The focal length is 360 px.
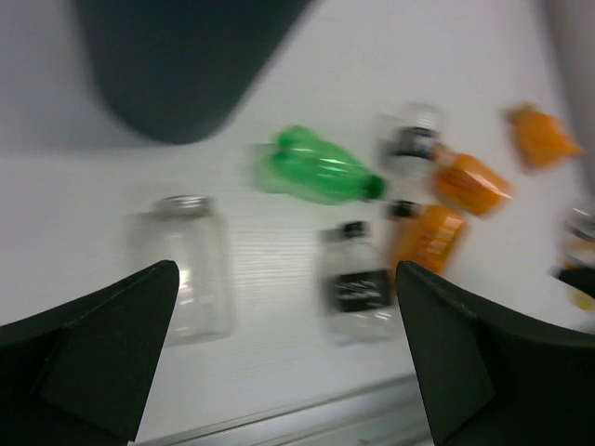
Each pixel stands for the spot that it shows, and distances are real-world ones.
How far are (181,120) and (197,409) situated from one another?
268 millimetres

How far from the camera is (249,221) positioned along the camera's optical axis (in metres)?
0.394

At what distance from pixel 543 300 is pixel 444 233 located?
0.944 ft

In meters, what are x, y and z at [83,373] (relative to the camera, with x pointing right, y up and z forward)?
(-0.053, -0.035, 0.087)

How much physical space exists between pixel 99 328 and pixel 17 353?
0.087 feet

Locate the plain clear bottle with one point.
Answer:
(181, 265)

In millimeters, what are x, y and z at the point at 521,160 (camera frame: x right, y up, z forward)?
(384, 118, 625)

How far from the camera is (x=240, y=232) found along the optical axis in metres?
0.387

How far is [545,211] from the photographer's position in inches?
24.57

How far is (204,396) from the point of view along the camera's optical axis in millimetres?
341

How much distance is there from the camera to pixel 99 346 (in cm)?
9.4

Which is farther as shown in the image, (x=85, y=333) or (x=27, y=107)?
(x=27, y=107)

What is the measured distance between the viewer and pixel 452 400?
9.6 centimetres

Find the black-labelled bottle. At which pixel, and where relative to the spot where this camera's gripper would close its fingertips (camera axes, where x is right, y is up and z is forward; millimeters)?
[358, 289], offset (66, -47, 226)

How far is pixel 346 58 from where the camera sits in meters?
0.501

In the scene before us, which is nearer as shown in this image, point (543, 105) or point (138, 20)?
point (138, 20)

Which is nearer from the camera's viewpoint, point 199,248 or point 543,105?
point 199,248

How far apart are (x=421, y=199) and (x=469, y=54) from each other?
0.310m

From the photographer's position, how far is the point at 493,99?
0.626 m

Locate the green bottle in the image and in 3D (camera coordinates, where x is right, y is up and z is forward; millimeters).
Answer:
[321, 171], at (23, 62, 396)
